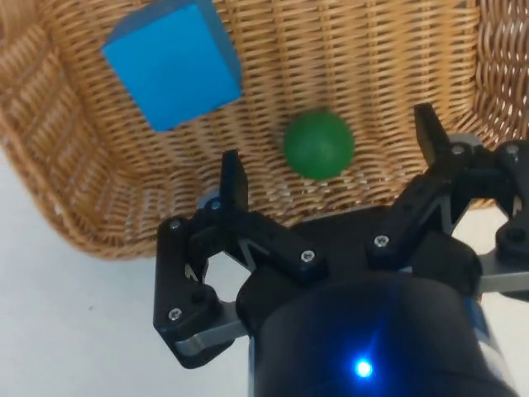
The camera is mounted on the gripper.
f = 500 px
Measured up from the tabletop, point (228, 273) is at 0.0 cm.
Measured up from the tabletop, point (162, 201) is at 3.5 cm.
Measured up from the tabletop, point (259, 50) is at 1.6 cm.
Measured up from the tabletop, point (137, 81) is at 6.9 cm.
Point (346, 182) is 4.4 cm above the tabletop.
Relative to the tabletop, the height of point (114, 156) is 1.6 cm.
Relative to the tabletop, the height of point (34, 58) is 3.0 cm.
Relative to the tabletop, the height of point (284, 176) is 3.2 cm.
